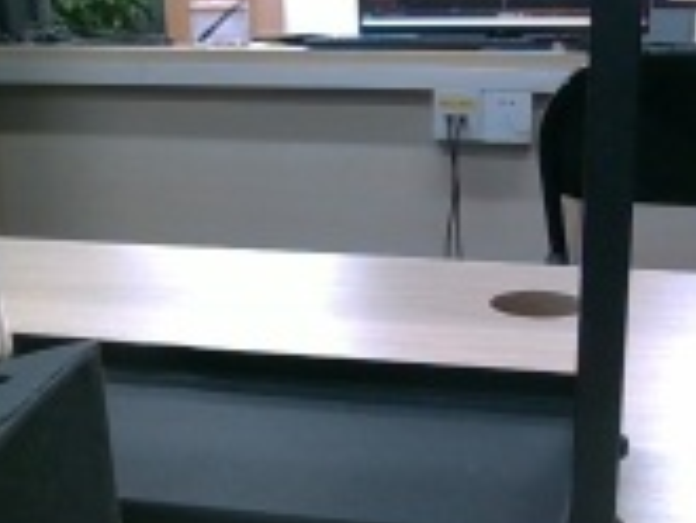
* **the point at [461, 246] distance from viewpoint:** 1.69 meters
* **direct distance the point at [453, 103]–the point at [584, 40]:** 0.31 meters
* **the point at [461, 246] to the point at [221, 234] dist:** 0.47 meters
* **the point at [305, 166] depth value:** 1.74 meters
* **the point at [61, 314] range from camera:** 0.52 meters
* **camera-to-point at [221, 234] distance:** 1.82 meters
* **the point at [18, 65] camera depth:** 1.83 meters
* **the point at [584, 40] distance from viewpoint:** 1.73 meters
